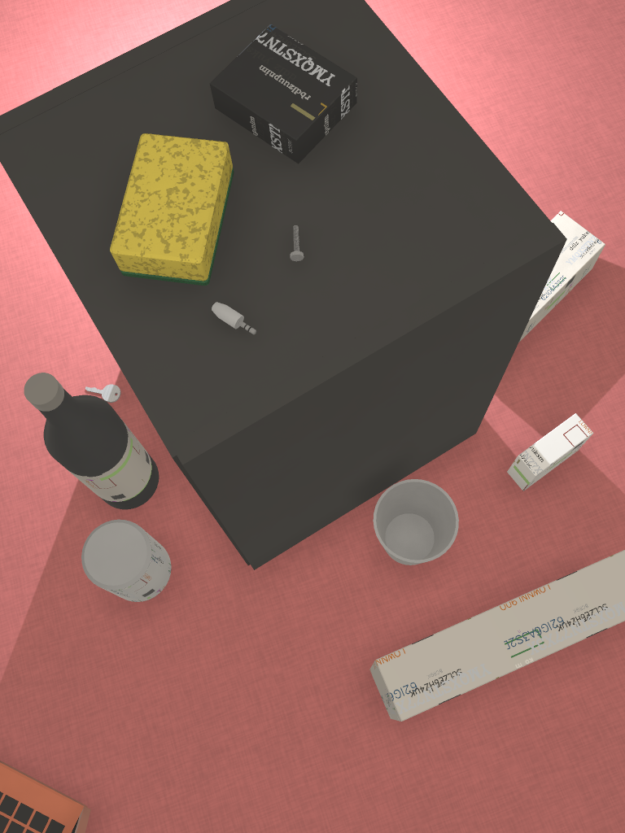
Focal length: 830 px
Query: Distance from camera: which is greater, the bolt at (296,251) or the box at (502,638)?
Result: Of the bolt at (296,251) and the box at (502,638), the more distant from the viewpoint is the box.
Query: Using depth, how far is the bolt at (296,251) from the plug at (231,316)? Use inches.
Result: The estimated distance from the plug at (231,316) to the bolt at (296,251) is 2.6 inches.
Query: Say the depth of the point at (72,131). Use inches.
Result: Looking through the camera, the point at (72,131) is about 25.0 inches away.
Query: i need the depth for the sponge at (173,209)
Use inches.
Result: The sponge at (173,209) has a depth from the camera of 22.4 inches.
